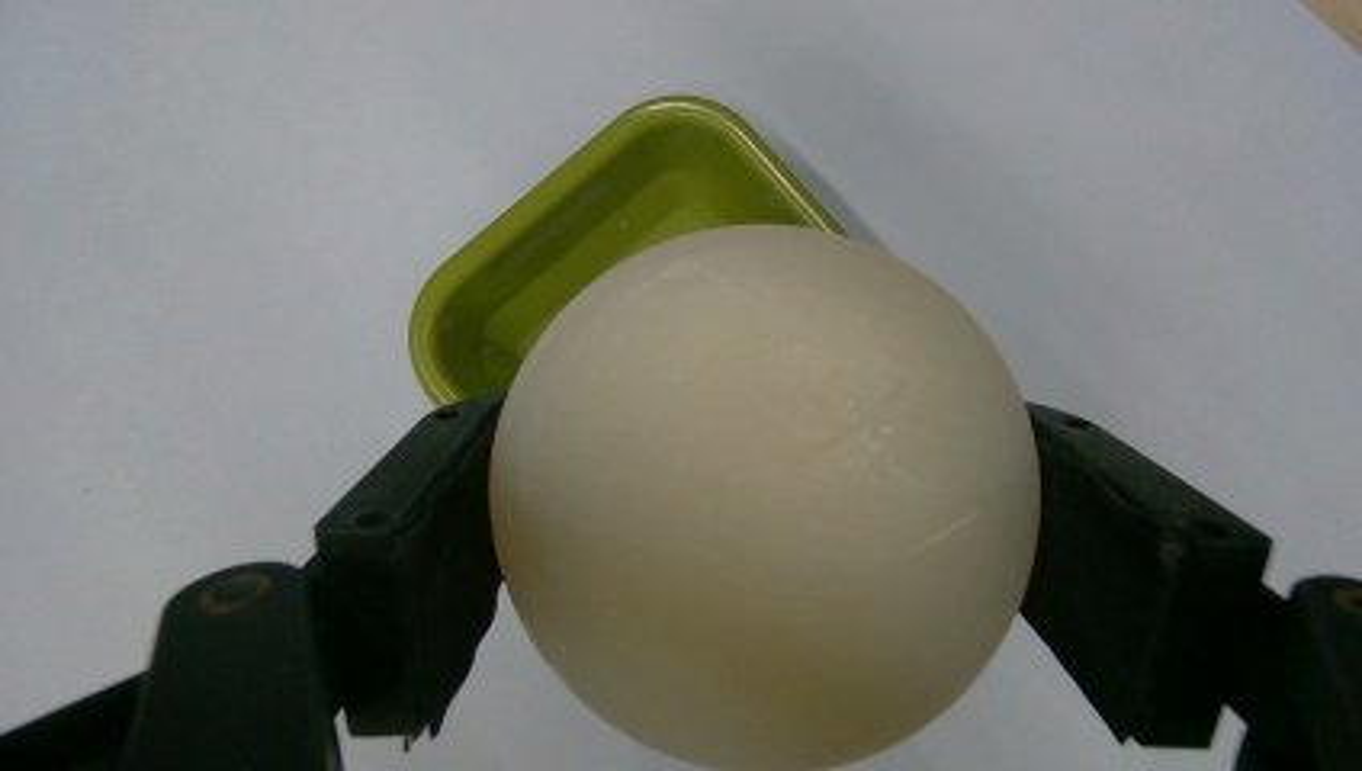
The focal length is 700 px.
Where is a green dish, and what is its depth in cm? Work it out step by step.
Location: (679, 171)
Opposite edges: (411, 323), (773, 151)
Apparent size = sqrt((773 - 411)^2 + (323 - 151)^2) = 401 px
True size: about 8.7 cm
Distance = focal length * true size / apparent size = 700 * 8.7 / 401 = 15.2 cm
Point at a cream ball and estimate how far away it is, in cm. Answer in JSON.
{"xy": [769, 480], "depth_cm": 7.4}
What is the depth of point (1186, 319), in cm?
17.9
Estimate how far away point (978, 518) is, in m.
0.08
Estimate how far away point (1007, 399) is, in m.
0.08
